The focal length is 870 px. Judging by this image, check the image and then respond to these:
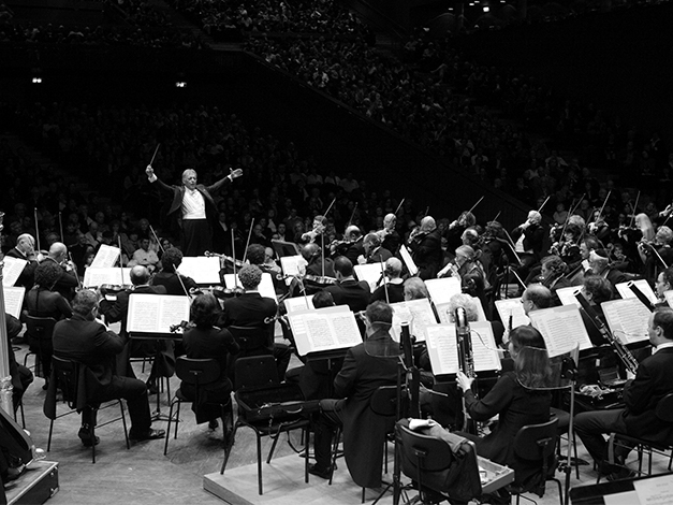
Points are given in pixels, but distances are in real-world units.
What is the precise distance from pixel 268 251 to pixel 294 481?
476 cm

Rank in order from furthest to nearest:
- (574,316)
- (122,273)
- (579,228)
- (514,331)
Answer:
(579,228) > (122,273) > (574,316) > (514,331)

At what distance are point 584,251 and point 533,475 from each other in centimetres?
476

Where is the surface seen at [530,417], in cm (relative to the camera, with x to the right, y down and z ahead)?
(120, 102, 544)

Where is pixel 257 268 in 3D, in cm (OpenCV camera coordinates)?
(-70, 14, 765)

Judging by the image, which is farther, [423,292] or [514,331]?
[423,292]

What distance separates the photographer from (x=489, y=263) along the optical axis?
1130cm

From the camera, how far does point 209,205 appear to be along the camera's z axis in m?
12.6

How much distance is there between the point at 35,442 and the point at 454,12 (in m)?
24.1

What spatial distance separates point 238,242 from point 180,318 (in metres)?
8.38

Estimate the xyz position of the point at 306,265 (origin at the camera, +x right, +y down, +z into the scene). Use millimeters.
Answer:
(-340, 152, 9861)

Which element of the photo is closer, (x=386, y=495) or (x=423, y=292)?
(x=386, y=495)

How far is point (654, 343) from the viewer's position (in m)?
6.13

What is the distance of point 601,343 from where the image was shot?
734cm

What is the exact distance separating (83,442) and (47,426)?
2.29 ft

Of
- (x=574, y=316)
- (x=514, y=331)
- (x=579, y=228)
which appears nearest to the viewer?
(x=514, y=331)

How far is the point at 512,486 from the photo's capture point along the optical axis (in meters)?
5.35

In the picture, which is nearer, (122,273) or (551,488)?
(551,488)

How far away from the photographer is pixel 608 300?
770 cm

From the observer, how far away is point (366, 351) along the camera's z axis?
5.66m

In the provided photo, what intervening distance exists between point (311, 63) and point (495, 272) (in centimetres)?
1235

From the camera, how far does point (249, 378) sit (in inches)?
259

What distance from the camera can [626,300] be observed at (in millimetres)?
7060
